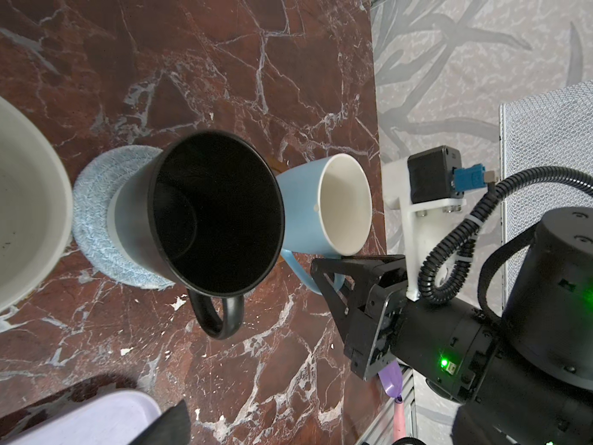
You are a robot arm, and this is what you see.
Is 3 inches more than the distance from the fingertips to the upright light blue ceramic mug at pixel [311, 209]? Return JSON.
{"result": false}

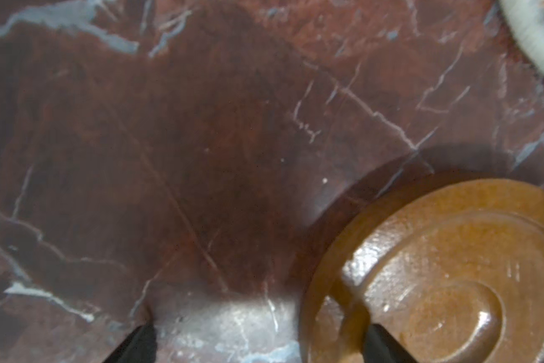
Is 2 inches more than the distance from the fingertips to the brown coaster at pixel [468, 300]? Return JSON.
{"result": false}

